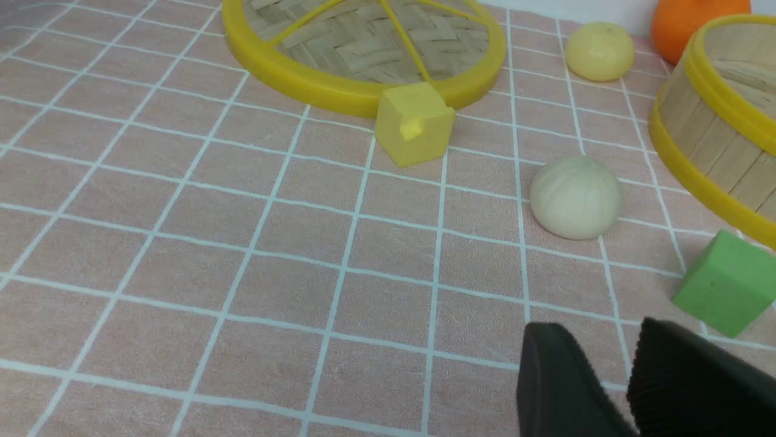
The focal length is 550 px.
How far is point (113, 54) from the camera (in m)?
0.39
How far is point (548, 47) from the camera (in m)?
0.53
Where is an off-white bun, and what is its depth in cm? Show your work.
Location: (575, 197)
Edges: (575, 156), (575, 240)
Size in pixels = 240 - 156 = 84 px
Actual size ≈ 5.1 cm
Depth = focal length × actual size / size in pixels = 550 × 5.1 / 84 = 33.4 cm
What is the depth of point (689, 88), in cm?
38.2
